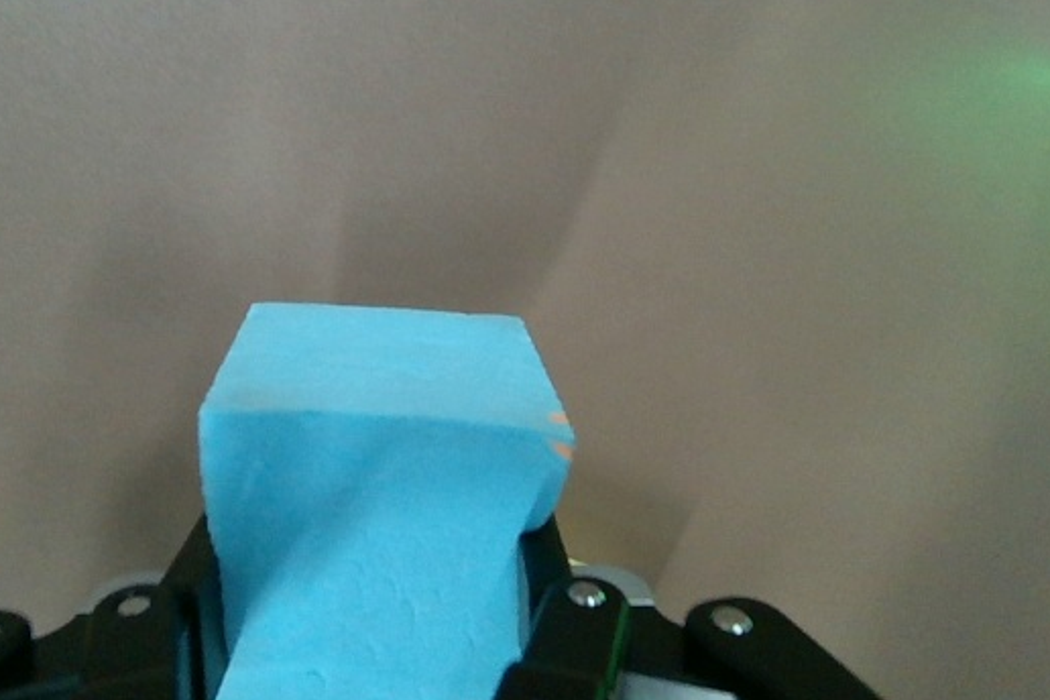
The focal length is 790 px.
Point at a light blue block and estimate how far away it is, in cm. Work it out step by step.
Position in the image: (383, 446)
Edge pixels: (208, 511), (550, 511)
Span in the image = 550 - 208 = 342 px
True span ~ 5.6 cm
Depth = focal length * true span / span in the image = 790 * 5.6 / 342 = 12.9 cm
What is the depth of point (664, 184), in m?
0.279
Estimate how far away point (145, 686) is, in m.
0.089
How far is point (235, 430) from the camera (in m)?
0.122
